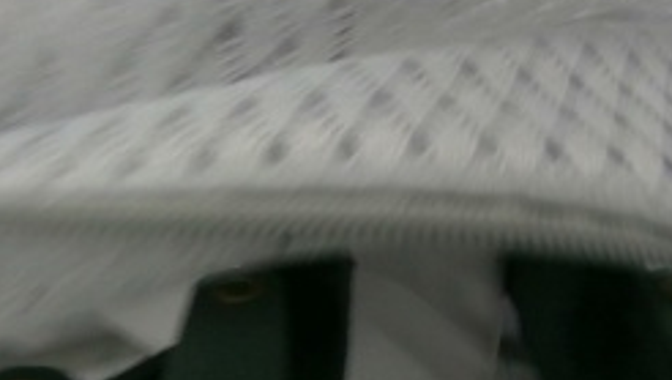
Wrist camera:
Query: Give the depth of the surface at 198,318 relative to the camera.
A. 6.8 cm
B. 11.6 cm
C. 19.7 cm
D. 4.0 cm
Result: A.
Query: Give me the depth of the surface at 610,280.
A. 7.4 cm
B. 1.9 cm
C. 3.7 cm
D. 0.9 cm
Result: A.
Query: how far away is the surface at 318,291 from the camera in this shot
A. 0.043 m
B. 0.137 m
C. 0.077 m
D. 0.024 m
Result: C.
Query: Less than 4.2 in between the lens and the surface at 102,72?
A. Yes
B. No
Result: A.
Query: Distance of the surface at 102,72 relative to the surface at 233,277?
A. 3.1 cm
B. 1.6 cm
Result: A.
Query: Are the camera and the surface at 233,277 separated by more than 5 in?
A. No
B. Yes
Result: A.
